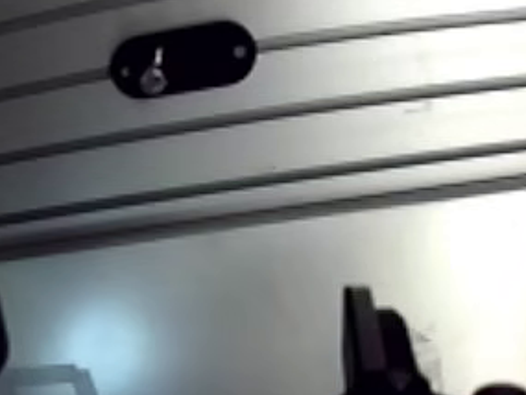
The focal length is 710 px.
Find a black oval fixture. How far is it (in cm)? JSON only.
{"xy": [189, 59], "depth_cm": 47.4}
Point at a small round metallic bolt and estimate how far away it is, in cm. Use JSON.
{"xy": [154, 82], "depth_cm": 44.5}
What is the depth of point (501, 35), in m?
0.486
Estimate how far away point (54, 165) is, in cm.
52.2
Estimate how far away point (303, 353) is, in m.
0.574
